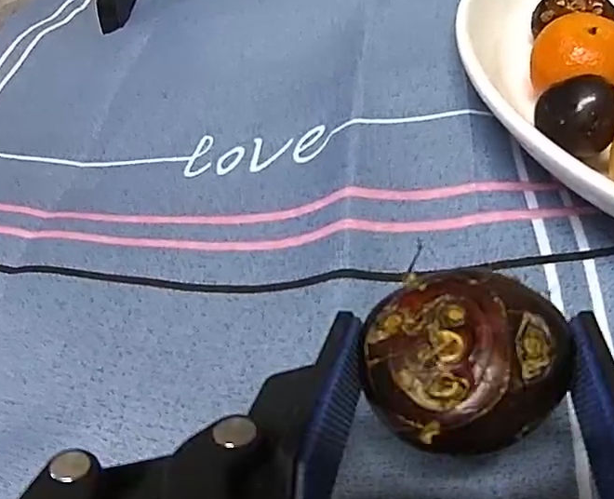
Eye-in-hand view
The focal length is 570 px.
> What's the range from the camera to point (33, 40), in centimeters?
35.6 cm
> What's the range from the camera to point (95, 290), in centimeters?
19.6 cm
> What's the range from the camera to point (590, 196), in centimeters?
15.5 cm
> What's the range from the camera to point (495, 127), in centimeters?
20.5 cm
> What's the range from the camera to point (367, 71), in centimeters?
24.4 cm
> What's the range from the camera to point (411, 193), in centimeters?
19.4 cm
